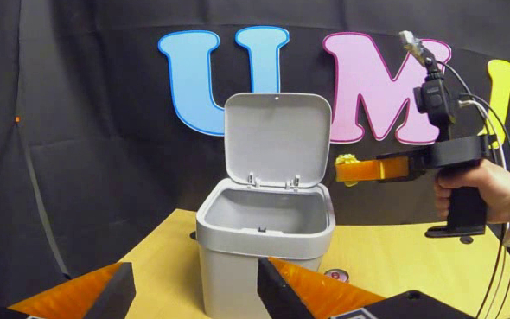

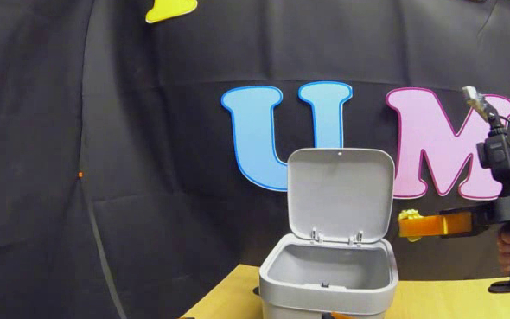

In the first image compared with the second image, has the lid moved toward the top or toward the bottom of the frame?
Toward the top.

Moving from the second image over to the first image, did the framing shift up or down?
Down.

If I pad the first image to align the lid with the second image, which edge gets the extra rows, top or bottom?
Top.

